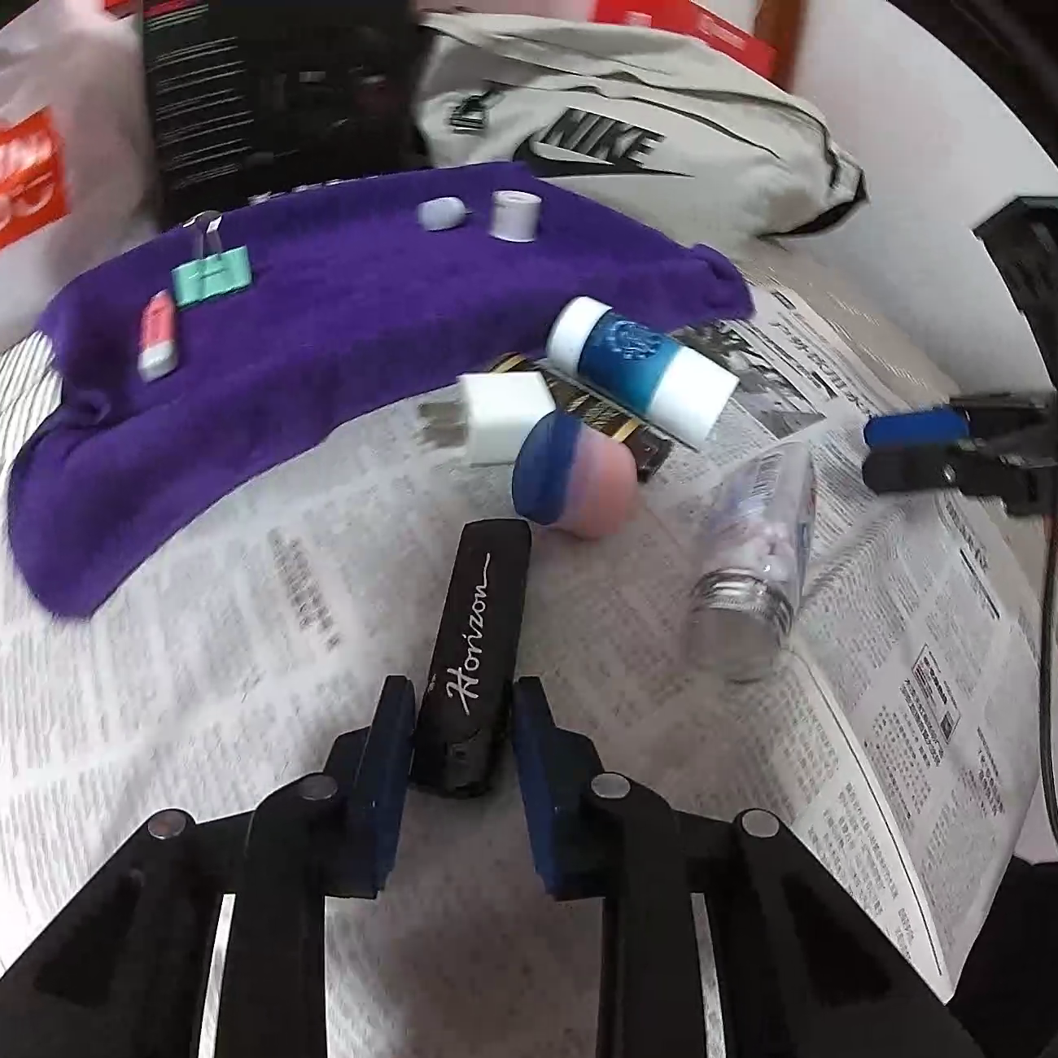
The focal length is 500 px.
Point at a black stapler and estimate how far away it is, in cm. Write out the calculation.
Pixel: (476, 643)
Edge pixels: (434, 649), (516, 664)
Span in pixels = sqrt((516 - 434)**2 + (664 - 649)**2) = 83 px
Physical span ~ 2.1 cm
Depth = focal length * physical span / span in pixels = 500 * 2.1 / 83 = 12.7 cm
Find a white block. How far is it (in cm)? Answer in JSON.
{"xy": [505, 416], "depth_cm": 15.9}
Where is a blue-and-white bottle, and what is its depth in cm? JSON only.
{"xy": [640, 371], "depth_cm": 17.3}
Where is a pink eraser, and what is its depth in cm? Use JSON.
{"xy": [159, 335], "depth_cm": 19.2}
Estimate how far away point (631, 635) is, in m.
0.14
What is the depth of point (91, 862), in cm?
9.4
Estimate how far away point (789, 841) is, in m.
0.06
